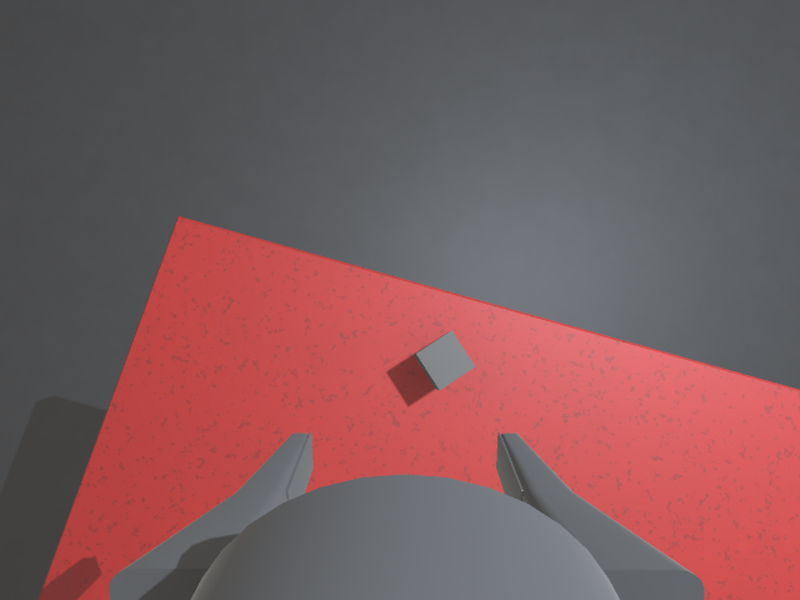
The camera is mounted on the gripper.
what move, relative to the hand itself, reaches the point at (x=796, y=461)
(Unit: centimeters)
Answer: right by 31.3 cm, down by 12.1 cm and forward by 18.7 cm
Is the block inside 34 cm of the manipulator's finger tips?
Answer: yes
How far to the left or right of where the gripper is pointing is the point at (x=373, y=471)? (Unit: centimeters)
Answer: left by 2.4 cm
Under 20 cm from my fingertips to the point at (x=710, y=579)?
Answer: no
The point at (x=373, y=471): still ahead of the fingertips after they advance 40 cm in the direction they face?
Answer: no
